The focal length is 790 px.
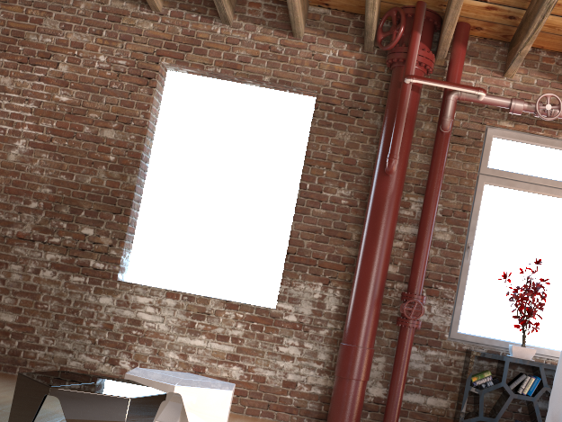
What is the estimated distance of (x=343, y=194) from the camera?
6467 millimetres

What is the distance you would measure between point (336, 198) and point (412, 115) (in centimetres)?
90

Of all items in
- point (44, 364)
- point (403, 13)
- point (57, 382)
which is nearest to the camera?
point (57, 382)

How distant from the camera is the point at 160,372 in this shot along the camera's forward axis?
4283 millimetres

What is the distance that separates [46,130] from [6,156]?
1.22ft

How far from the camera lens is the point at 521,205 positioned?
6404mm

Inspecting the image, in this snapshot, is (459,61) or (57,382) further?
(459,61)

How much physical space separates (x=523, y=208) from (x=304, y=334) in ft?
6.82

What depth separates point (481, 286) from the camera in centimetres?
635

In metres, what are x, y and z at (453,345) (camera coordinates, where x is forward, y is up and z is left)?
(6.23, -1.08, -1.39)

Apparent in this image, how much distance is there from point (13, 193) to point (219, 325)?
1.98m

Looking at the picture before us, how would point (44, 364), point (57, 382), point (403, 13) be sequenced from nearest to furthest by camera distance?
1. point (57, 382)
2. point (403, 13)
3. point (44, 364)

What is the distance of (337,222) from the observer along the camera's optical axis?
644cm

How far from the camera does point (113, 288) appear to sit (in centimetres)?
656

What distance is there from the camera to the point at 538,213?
638 cm

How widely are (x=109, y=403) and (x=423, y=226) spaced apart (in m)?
3.45

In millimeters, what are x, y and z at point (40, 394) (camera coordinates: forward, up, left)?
(3273, -738, 955)

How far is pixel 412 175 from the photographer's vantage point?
6.43m

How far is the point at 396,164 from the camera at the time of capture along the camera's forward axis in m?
6.00

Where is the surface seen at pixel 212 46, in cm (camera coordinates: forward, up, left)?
(673, 133, 55)

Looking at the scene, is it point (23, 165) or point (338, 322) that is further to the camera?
point (23, 165)

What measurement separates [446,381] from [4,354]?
3542 mm
